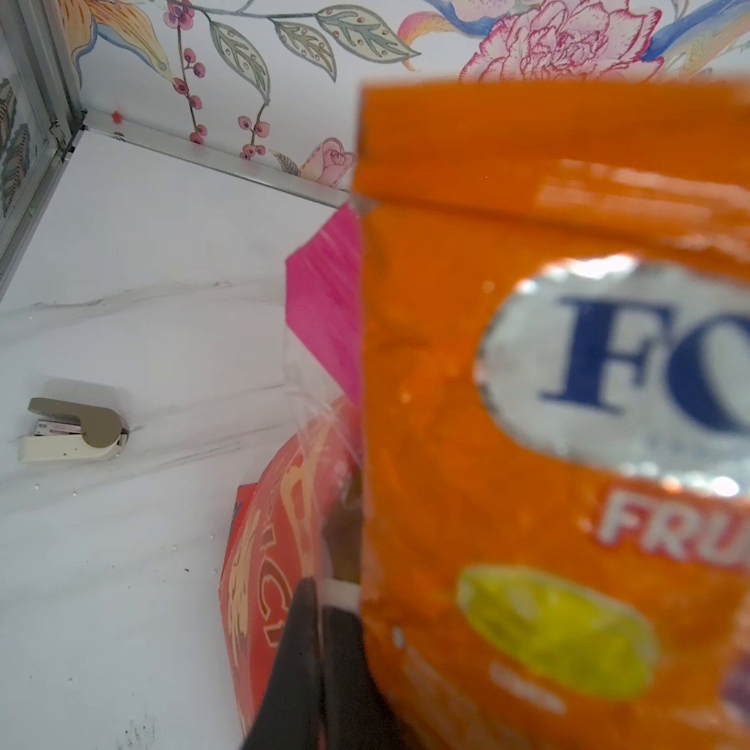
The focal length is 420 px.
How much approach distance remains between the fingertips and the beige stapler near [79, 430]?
0.179 metres

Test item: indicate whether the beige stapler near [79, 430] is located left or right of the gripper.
Left

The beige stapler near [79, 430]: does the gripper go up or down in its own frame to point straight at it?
Down

